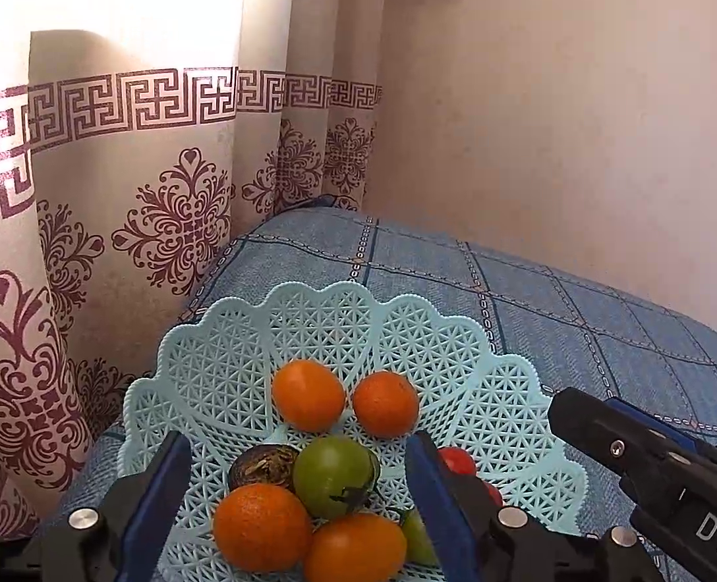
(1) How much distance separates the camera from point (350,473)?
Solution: The depth is 14.1 centimeters.
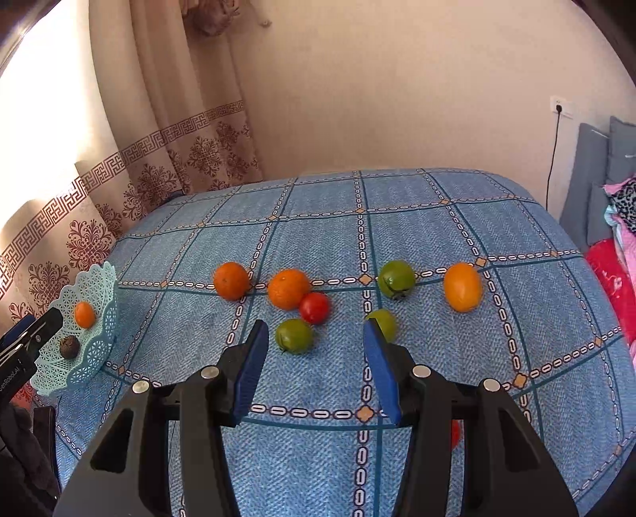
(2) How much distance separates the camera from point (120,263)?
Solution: The depth is 33.7 centimeters.
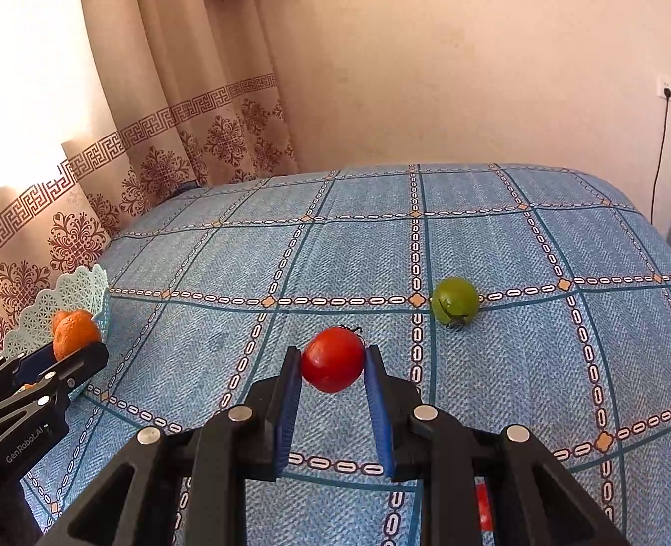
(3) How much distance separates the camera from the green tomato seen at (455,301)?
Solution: The depth is 19.2 centimeters.
